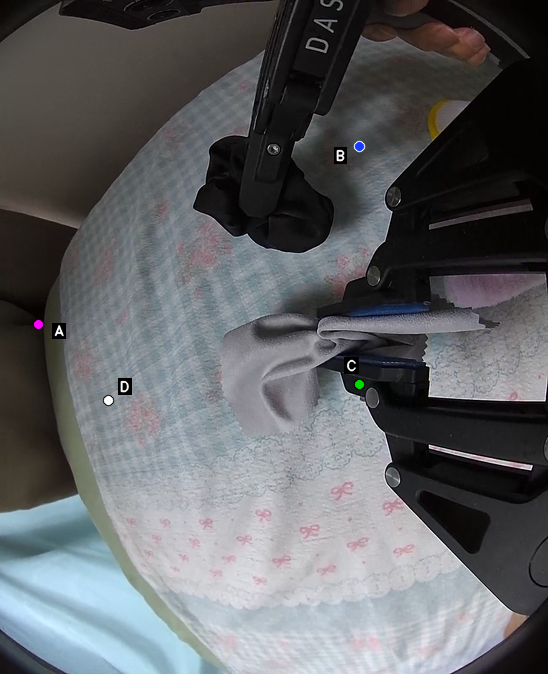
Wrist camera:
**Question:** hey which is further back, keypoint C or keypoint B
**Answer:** Keypoint B

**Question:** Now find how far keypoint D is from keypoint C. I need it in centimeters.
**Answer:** 23.9 cm

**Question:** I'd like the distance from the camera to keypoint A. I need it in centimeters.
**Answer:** 36.7 cm

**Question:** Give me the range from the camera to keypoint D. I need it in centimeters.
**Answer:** 22.5 cm

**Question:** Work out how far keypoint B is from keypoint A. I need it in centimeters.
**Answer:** 55.6 cm

